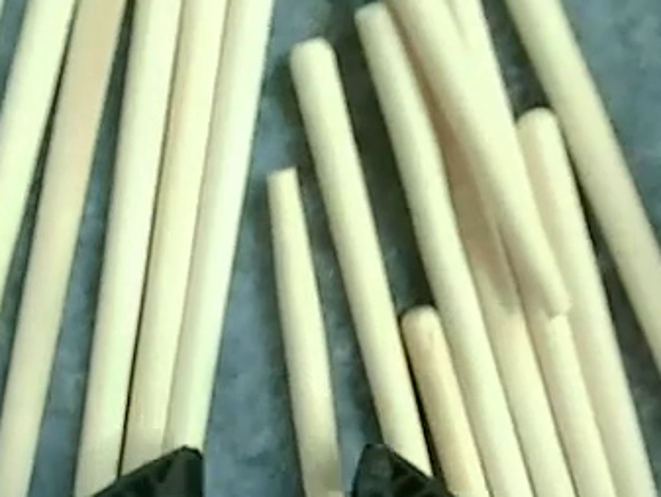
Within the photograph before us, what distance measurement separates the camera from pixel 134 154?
0.375 ft

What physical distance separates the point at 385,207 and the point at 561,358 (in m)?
0.033

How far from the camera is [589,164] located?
0.400ft

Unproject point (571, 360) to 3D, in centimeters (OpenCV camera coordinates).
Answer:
(3.4, 1.6, 12.7)

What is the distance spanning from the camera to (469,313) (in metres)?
0.122

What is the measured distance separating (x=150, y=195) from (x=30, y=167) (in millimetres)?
16

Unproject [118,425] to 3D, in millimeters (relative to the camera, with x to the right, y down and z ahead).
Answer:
(-30, 25, 123)

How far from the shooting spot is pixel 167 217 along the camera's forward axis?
0.387ft

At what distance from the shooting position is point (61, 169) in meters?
0.114

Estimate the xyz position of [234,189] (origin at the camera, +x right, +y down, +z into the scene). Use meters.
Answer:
(-0.013, -0.008, 0.119)

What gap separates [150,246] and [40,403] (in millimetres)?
27

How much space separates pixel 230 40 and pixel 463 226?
39mm

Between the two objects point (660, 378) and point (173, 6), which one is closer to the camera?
point (173, 6)

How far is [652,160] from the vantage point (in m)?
0.127

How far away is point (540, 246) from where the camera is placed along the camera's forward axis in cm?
12.2

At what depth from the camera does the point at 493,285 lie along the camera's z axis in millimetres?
123

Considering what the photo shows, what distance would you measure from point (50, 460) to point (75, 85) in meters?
0.054

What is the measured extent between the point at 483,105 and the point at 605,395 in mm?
46

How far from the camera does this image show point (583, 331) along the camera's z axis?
12.7 centimetres

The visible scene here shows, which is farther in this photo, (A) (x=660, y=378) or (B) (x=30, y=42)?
(A) (x=660, y=378)
